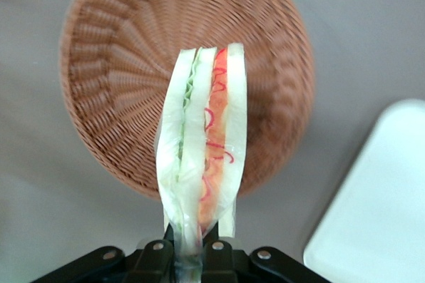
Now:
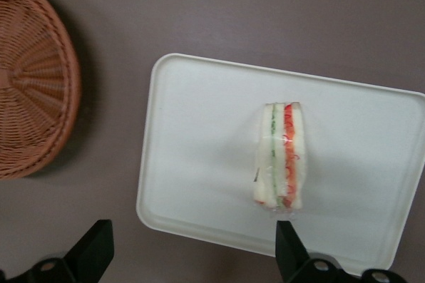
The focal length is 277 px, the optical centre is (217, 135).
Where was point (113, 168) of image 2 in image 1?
[284, 205]
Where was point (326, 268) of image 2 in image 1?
on the gripper
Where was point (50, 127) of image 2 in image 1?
hidden
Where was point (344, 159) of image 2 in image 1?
out of view
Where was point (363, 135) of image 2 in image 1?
out of view
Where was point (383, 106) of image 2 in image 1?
out of view
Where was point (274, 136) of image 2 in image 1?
out of view
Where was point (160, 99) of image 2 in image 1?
[372, 146]
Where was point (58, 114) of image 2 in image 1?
hidden
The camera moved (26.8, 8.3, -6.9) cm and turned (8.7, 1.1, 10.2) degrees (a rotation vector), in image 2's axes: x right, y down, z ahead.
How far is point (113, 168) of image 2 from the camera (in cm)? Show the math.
Same point in image 1: (284, 205)
Lens distortion: small
Corrected for the turn = (284, 205) rotated by (-8.7, -1.1, -10.2) degrees = (297, 238)
Disparity in x = 297 - 113 = 184 px
Pixels from centre = 297 - 217 = 80 px
Depth = (focal length * move right - pixels from centre * move ahead) / disparity = (277 * 26.8 - 80 * (-6.9)) / 184 = (7423.6 - (-552)) / 184 = 7975.6 / 184 = 43.3 cm
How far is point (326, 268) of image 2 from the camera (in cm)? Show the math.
Same point in image 1: it moves with the camera, so can't triangulate
Estimated depth: about 10.1 cm
